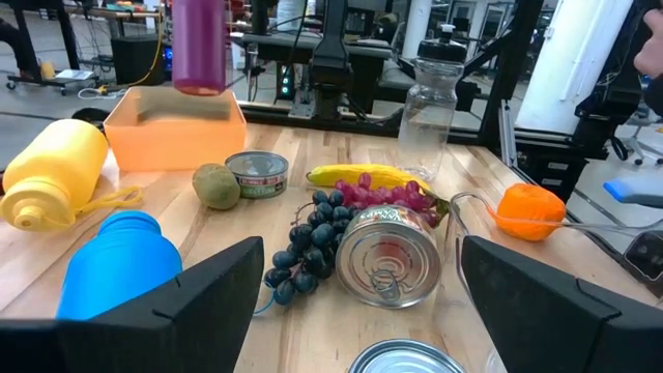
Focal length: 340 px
Prompt: pos of the bottle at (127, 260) relative to cam, x right, y up, z backward, in inches
Response: [-5.2, -1.8, -8.3]

Prompt: quick one: x, y, z of the banana from the camera in inches? axes x right, y up, z backward.
Response: [2.9, 0.7, -18.3]

Prompt: Determine the vector, in inches, from the camera's origin to the kiwi, with components along x right, y up, z backward.
Response: [-5.5, 0.4, -15.3]

